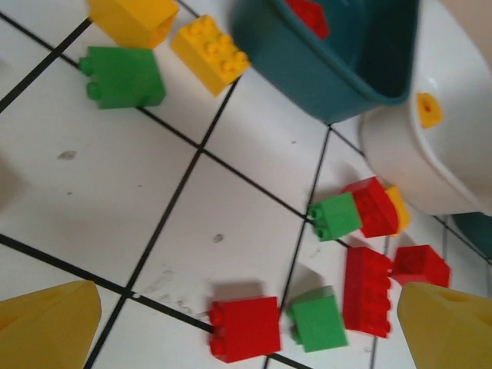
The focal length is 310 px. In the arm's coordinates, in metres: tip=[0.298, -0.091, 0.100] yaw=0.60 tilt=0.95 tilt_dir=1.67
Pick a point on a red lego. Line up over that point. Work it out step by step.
Red lego: pixel (247, 327)
Where the gripper would land: (155, 294)
Gap right in the picture ≈ 0.050 m
Gap up in the picture ≈ -0.017 m
Picture right, in the arm's axes = (cos(yaw), sin(yaw)) = (cos(0.60), sin(0.60)) = (0.825, 0.565)
Picture up, in the arm's axes = (-sin(yaw), cos(yaw)) = (-0.565, 0.825)
Move = gap right × picture right + gap up × picture up = 0.050 × (0.825, 0.565) + (-0.017) × (-0.565, 0.825) = (0.051, 0.014) m
Goal = tip + move = (0.298, -0.091) + (0.051, 0.014) = (0.349, -0.077) m
Distance to move = √(0.051² + 0.014²) = 0.053 m
Lined up already (within 0.02 m)? 0.053 ≥ 0.02, so no
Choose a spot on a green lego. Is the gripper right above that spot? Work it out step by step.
Green lego: pixel (125, 76)
Where the gripper would land: (155, 294)
Gap right in the picture ≈ -0.035 m
Gap up in the picture ≈ 0.119 m
Picture right, in the arm's axes = (cos(yaw), sin(yaw)) = (cos(0.60), sin(0.60)) = (0.825, 0.565)
Picture up, in the arm's axes = (-sin(yaw), cos(yaw)) = (-0.565, 0.825)
Move = gap right × picture right + gap up × picture up = -0.035 × (0.825, 0.565) + 0.119 × (-0.565, 0.825) = (-0.096, 0.078) m
Goal = tip + move = (0.298, -0.091) + (-0.096, 0.078) = (0.202, -0.013) m
Distance to move = √((-0.096)² + 0.078²) = 0.124 m
Lined up (within 0.02 m)? 0.124 ≥ 0.02, so no
